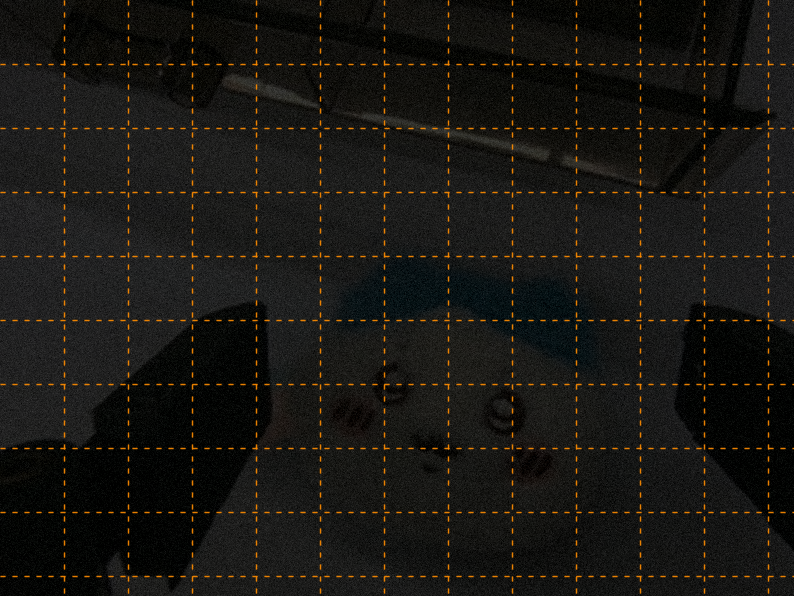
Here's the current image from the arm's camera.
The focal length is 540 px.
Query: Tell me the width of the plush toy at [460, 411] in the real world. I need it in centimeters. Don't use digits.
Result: six centimetres
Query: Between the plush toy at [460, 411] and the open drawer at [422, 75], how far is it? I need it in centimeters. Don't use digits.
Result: six centimetres
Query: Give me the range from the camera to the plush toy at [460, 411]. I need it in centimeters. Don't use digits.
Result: nine centimetres
